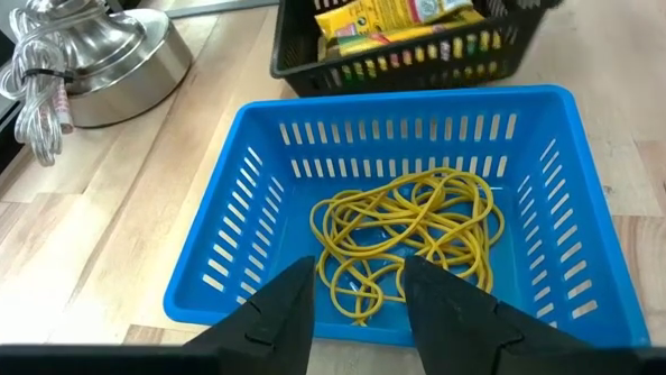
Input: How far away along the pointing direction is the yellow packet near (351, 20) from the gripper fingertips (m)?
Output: 0.165 m forward.
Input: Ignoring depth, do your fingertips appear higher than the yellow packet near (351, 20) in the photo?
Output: No.
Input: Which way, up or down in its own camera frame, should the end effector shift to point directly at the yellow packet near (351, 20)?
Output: Should be up.
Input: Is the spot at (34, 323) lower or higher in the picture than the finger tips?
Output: The spot at (34, 323) is lower in the picture.
